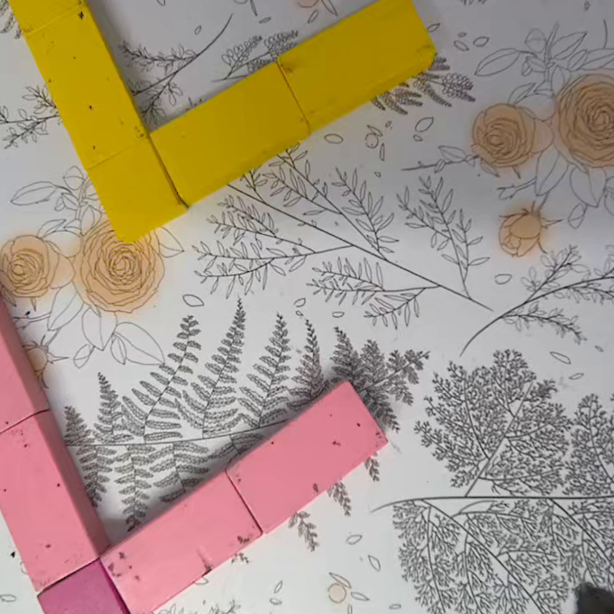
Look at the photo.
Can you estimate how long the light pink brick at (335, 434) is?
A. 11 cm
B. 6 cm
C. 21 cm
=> B
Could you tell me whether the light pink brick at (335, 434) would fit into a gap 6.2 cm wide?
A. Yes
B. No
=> A
